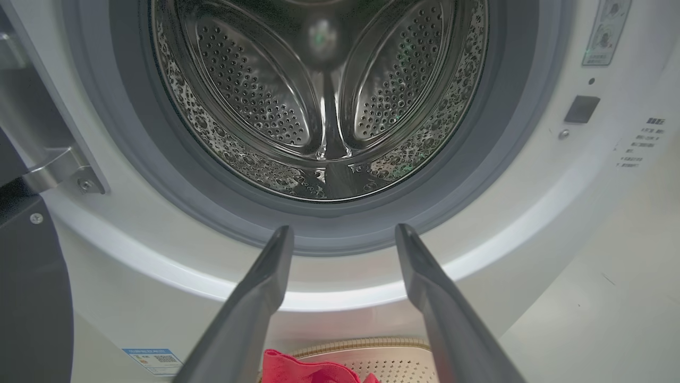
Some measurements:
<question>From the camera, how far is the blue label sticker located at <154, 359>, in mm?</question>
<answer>The camera is 380 mm from the blue label sticker located at <154, 359>.</answer>
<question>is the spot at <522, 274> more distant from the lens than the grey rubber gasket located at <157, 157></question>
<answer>yes</answer>
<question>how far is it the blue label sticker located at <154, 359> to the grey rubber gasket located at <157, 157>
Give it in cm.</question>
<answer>Approximately 36.5 cm.</answer>
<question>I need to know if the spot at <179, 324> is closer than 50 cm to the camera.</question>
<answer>yes</answer>
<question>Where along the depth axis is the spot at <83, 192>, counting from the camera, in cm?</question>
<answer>Maybe 20.1 cm.</answer>
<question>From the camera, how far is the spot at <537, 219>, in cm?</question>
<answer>24.9 cm or so.</answer>
